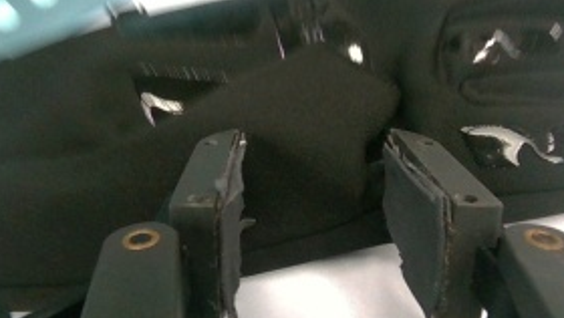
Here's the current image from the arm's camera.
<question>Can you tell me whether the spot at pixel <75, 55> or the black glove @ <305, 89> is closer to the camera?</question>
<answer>the black glove @ <305, 89></answer>
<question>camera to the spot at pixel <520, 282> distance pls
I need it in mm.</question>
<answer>~60 millimeters</answer>
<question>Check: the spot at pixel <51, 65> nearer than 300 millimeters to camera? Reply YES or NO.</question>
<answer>YES</answer>
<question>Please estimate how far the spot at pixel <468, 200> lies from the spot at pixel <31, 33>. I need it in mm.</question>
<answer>~156 millimeters</answer>
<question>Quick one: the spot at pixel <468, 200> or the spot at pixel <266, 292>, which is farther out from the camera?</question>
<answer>the spot at pixel <266, 292></answer>
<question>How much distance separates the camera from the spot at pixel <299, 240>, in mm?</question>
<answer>~101 millimeters</answer>
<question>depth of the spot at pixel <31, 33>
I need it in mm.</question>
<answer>~155 millimeters</answer>
